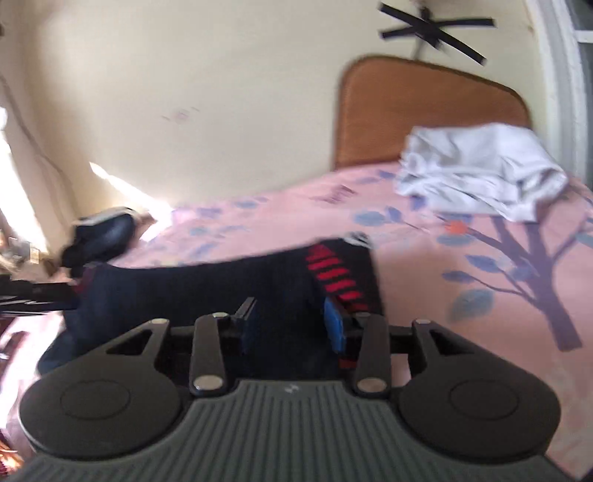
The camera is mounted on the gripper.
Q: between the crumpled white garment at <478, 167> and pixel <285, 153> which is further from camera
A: Pixel <285, 153>
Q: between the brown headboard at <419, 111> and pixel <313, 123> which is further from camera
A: Pixel <313, 123>
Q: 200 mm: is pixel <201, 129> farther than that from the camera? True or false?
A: True
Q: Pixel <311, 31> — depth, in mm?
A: Approx. 380 mm
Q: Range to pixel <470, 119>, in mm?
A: Approx. 371 mm
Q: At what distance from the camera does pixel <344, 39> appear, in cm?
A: Approx. 37.6 cm
